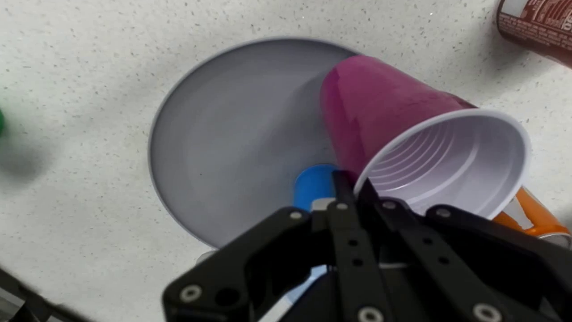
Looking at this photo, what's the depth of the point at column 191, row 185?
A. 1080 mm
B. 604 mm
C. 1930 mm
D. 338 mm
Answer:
D
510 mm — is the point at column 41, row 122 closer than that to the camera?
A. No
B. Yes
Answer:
B
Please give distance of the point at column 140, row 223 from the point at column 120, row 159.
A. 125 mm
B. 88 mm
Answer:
B
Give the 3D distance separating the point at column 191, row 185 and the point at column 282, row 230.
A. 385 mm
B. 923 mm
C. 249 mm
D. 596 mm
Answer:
C
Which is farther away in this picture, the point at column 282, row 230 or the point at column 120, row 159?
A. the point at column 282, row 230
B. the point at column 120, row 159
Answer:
B
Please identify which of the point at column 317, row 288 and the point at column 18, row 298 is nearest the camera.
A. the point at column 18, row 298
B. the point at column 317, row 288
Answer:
B
